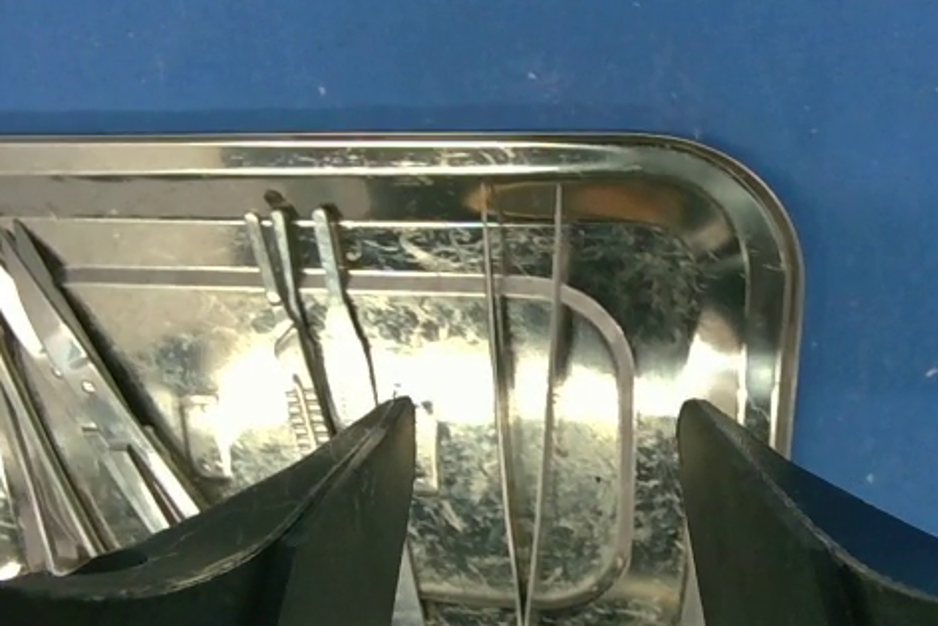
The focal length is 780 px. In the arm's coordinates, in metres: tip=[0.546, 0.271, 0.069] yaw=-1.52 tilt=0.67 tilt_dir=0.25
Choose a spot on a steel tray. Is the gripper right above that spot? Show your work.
Steel tray: at (670, 301)
Going straight down, the gripper lands at: (574, 356)
Error right in the picture ≈ 0.023 m
Error up in the picture ≈ 0.015 m
Picture right, in the arm's axes = (cos(yaw), sin(yaw)) = (cos(-1.52), sin(-1.52)) = (0.051, -0.999)
Picture up, in the arm's axes = (-sin(yaw), cos(yaw)) = (0.999, 0.051)
Move = error right × picture right + error up × picture up = 0.023 × (0.051, -0.999) + 0.015 × (0.999, 0.051) = (0.016, -0.022) m
Goal = tip + move = (0.546, 0.271) + (0.016, -0.022) = (0.562, 0.249) m
Distance to move = √(0.016² + (-0.022)²) = 0.027 m
Lined up (within 0.02 m)? 0.027 ≥ 0.02, so no
